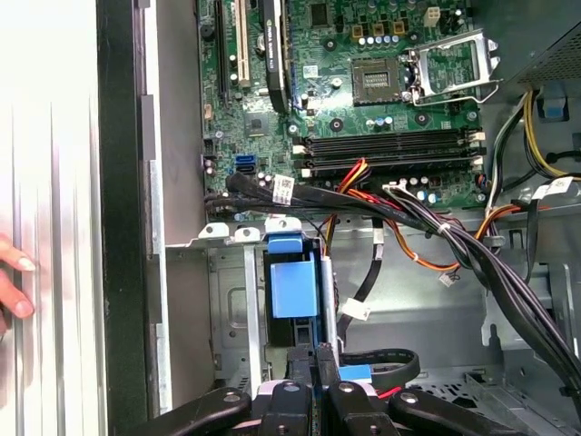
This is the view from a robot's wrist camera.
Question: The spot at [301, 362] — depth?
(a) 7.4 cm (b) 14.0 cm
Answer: (b) 14.0 cm

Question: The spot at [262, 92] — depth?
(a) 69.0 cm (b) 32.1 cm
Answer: (b) 32.1 cm

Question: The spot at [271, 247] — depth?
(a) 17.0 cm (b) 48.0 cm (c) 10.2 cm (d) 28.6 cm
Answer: (a) 17.0 cm

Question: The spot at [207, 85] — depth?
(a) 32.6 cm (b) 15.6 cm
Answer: (a) 32.6 cm

